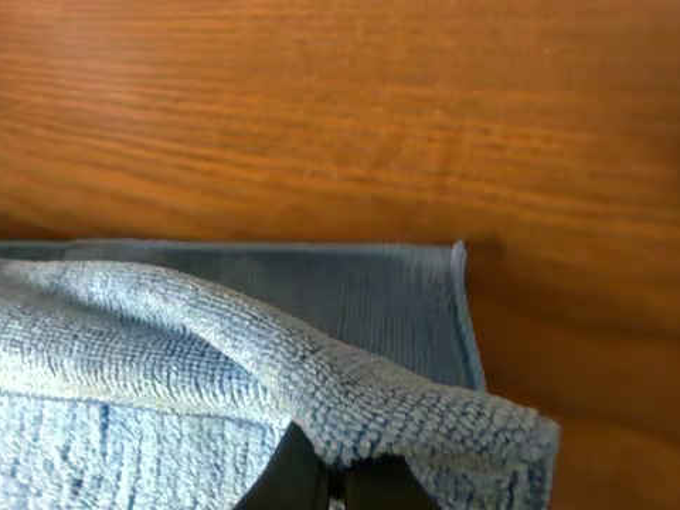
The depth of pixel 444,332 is 14.5 centimetres.
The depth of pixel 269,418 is 13.8 centimetres.
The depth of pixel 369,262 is 16.0 centimetres.
